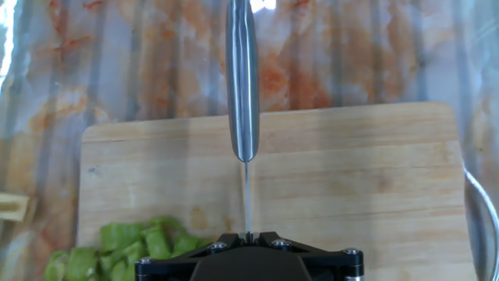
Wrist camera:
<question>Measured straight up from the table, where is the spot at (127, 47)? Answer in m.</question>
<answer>0.00</answer>
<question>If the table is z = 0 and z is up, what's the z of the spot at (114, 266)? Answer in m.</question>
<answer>0.03</answer>
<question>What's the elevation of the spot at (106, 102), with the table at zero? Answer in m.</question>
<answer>0.00</answer>
